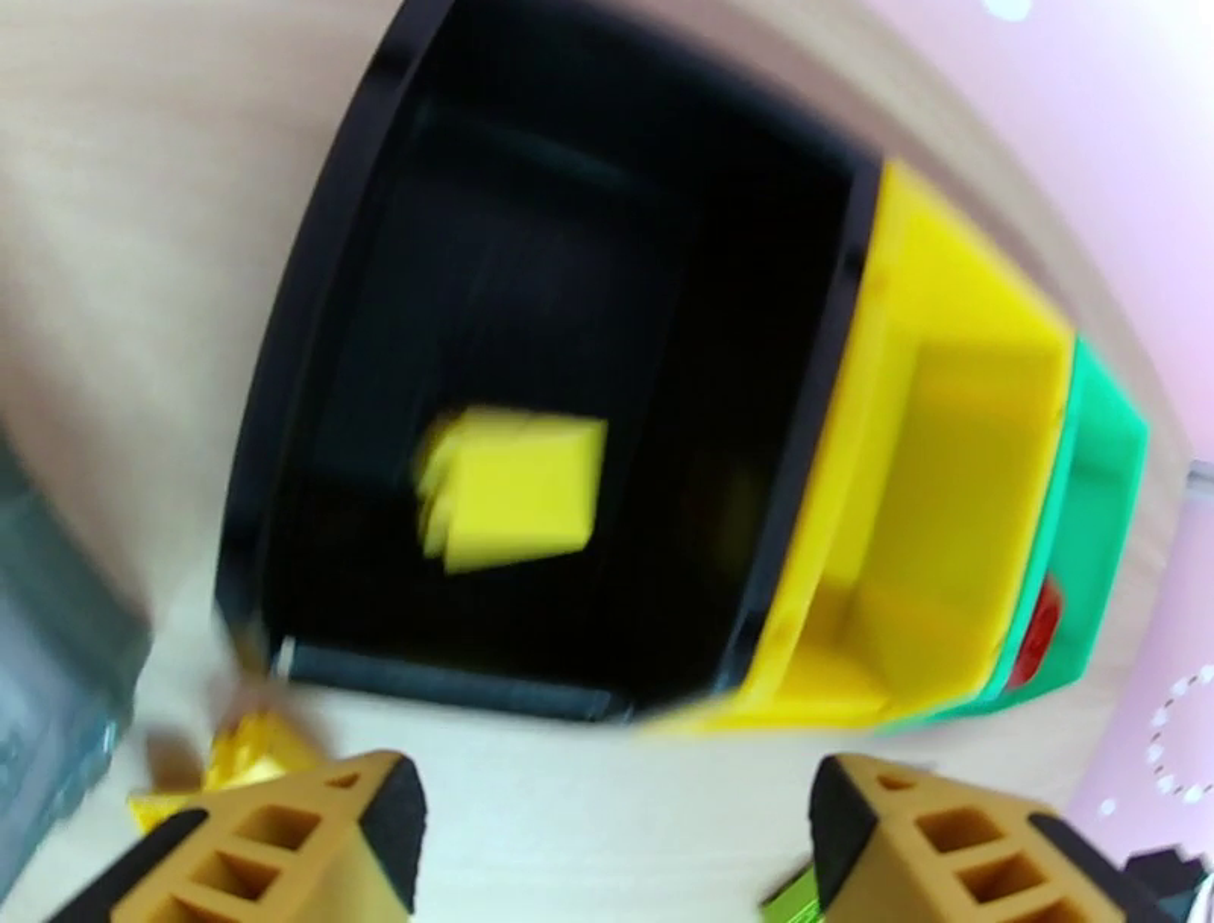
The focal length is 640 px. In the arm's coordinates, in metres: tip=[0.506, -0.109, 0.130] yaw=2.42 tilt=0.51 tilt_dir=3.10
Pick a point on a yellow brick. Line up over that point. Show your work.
Yellow brick: at (507, 491)
Going straight down, the gripper lands at: (469, 572)
Offset right in the image ≈ 0.005 m
Offset up in the image ≈ 0.031 m
Image right, in the arm's axes = (cos(yaw), sin(yaw)) = (cos(2.42), sin(2.42)) = (-0.751, 0.661)
Image up, in the arm's axes = (-sin(yaw), cos(yaw)) = (-0.661, -0.751)
Move = offset right · image right + offset up · image up = 0.005 · (-0.751, 0.661) + 0.031 · (-0.661, -0.751) = (-0.024, -0.020) m
New position = tip + move = (0.506, -0.109) + (-0.024, -0.020) = (0.482, -0.129) m
Length of the move = √((-0.024)² + (-0.020)²) = 0.031 m
Lined up already (within 0.02 m)? 0.031 ≥ 0.02, so no
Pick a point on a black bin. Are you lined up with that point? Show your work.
Black bin: at (313, 304)
Going straight down, the gripper lands at: (469, 572)
Offset right in the image ≈ -0.041 m
Offset up in the image ≈ 0.074 m
Image right, in the arm's axes = (cos(yaw), sin(yaw)) = (cos(2.42), sin(2.42)) = (-0.751, 0.661)
Image up, in the arm's axes = (-sin(yaw), cos(yaw)) = (-0.661, -0.751)
Move = offset right · image right + offset up · image up = -0.041 · (-0.751, 0.661) + 0.074 · (-0.661, -0.751) = (-0.018, -0.083) m
New position = tip + move = (0.506, -0.109) + (-0.018, -0.083) = (0.488, -0.192) m
Length of the move = √((-0.018)² + (-0.083)²) = 0.085 m
Lined up (within 0.02 m)? 0.085 ≥ 0.02, so no
